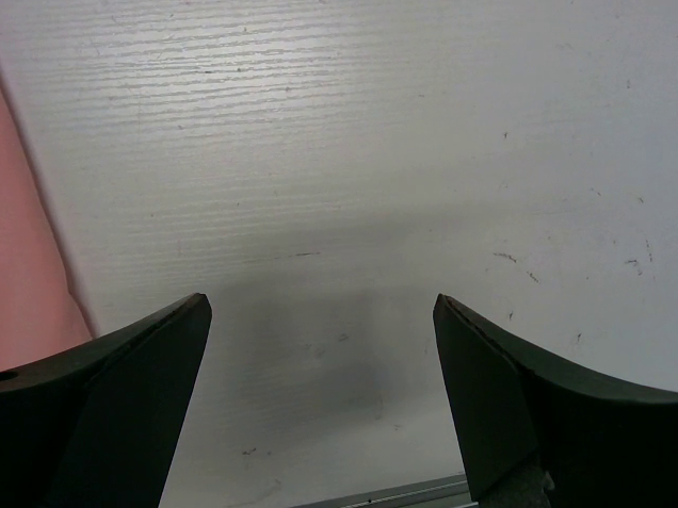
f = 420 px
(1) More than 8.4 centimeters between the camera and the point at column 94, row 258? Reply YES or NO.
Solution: YES.
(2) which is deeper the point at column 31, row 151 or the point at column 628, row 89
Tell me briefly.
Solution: That's the point at column 628, row 89.
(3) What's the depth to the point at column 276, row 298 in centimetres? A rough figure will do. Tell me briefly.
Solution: That's 22 centimeters.
